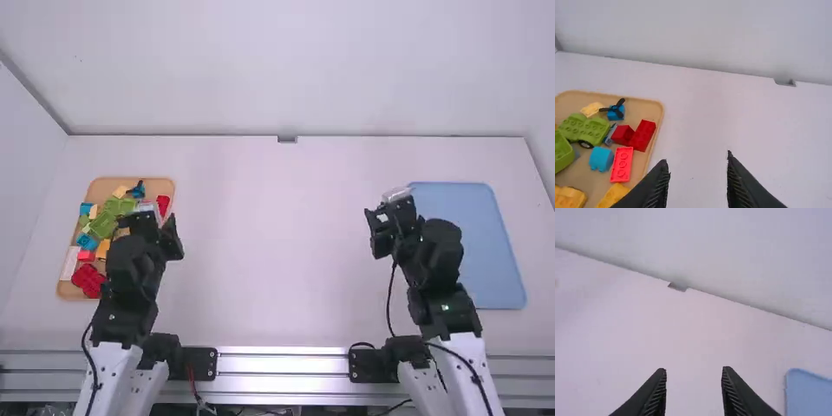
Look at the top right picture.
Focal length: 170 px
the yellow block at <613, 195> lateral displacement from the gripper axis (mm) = 133 to the left
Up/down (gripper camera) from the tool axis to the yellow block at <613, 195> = down
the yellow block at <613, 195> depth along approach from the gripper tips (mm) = 106
